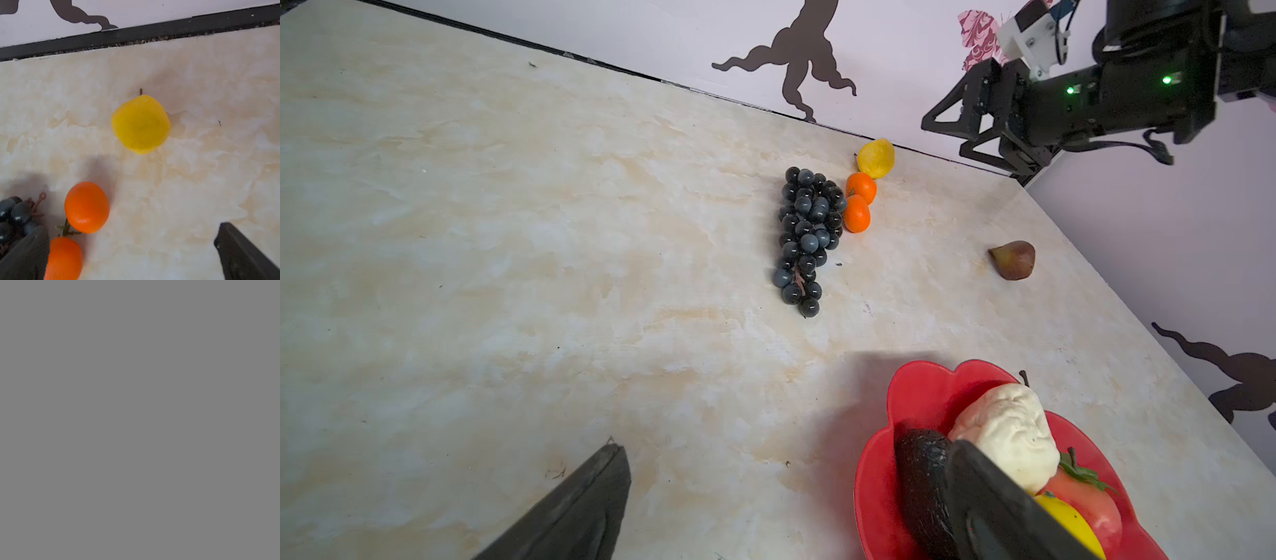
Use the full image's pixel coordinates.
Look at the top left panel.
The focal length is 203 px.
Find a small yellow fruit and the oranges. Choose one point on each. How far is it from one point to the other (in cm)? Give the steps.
Small yellow fruit: pixel (141, 124), depth: about 17.9 cm
Oranges: pixel (87, 207), depth: about 18.4 cm
Offset across the image: about 8.5 cm
Depth offset = 18.4 - 17.9 = 0.5 cm
Total distance = sqrt(offset across the image^2 + depth offset^2) = sqrt(8.5^2 + 0.5^2) = 8.5 cm
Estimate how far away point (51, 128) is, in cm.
25.4
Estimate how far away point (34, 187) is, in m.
0.238
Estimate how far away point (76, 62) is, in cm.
27.1
